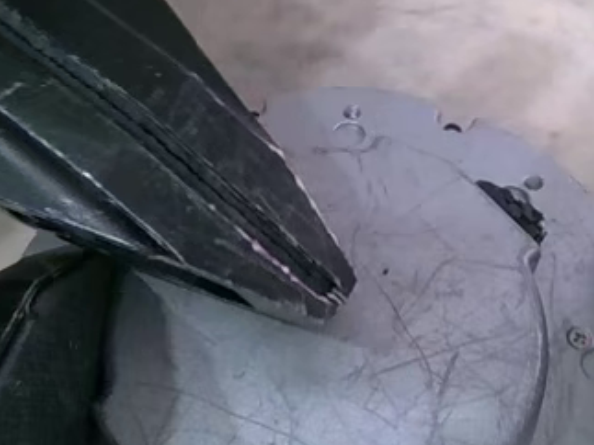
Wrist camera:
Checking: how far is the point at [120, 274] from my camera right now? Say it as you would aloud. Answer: ninety-four millimetres
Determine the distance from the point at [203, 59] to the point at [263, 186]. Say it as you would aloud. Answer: seventeen millimetres
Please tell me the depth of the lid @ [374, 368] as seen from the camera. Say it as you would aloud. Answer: eighty-six millimetres
